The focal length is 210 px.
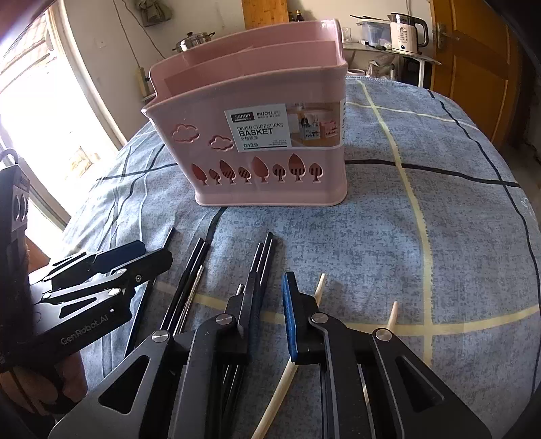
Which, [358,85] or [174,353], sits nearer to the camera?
[174,353]

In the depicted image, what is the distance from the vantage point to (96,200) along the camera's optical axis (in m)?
0.274

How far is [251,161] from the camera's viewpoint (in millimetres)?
150

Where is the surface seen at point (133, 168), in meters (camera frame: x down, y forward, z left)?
(-0.101, 0.294, 0.236)

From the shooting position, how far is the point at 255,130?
125 millimetres

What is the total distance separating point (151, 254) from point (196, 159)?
83mm

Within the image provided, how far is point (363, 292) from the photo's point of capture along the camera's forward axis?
118 mm

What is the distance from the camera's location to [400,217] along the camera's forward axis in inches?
5.52

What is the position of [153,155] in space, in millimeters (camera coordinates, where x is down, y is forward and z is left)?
(-120, 296, 195)

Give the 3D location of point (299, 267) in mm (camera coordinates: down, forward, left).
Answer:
(28, 139, -20)

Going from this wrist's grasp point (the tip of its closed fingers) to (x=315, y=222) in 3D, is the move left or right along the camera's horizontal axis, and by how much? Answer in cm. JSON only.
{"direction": "right", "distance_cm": 3.4}

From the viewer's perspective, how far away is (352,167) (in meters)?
0.186

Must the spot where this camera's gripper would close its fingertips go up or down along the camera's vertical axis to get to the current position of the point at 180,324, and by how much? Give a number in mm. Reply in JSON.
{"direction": "down", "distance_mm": 34}

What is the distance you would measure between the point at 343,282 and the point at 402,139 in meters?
0.194

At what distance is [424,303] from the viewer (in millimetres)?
100

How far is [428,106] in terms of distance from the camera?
9.57 inches

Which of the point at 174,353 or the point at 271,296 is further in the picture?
the point at 271,296

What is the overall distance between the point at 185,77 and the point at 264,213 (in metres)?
0.139

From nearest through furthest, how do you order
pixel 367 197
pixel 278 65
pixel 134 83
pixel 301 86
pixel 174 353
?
pixel 174 353, pixel 301 86, pixel 278 65, pixel 367 197, pixel 134 83

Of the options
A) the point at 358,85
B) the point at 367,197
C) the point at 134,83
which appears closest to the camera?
the point at 367,197

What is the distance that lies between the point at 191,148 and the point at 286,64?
0.097 metres

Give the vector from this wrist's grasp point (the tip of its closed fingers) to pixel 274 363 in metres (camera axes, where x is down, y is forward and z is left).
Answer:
(0.046, -0.023, -0.002)

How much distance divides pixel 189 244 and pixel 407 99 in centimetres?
42.3

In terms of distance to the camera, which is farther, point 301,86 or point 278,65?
point 278,65

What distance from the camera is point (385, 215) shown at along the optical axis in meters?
0.144

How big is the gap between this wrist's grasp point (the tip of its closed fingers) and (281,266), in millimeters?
18

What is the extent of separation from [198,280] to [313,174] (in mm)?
118
